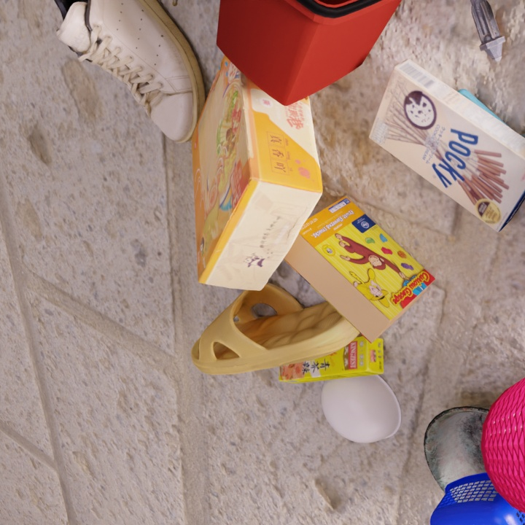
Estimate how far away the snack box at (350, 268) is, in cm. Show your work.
Edges: (306, 220), (403, 312)
True span across the line of sight ≈ 13.2 cm
Span in pixels = √((403 − 306)² + (312 − 220)²) = 134 px
Focal length ≈ 670 px
Depth = focal length × true span ÷ span in pixels = 670 × 13.2 ÷ 134 = 66.0 cm
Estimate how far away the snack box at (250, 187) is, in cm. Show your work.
Edges: (225, 57), (235, 289)
True span across the line of sight ≈ 21.9 cm
Span in pixels = √((235 − 225)² + (289 − 57)²) = 232 px
Depth = focal length × true span ÷ span in pixels = 670 × 21.9 ÷ 232 = 63.2 cm
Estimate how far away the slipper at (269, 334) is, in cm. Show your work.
Edges: (192, 360), (353, 326)
True span across the line of sight ≈ 19.2 cm
Span in pixels = √((353 − 192)² + (360 − 326)²) = 165 px
Depth = focal length × true span ÷ span in pixels = 670 × 19.2 ÷ 165 = 78.0 cm
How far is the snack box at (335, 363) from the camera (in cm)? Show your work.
Edges: (279, 367), (384, 355)
True span across the line of sight ≈ 12.2 cm
Span in pixels = √((384 − 279)² + (367 − 355)²) = 106 px
Depth = focal length × true span ÷ span in pixels = 670 × 12.2 ÷ 106 = 77.1 cm
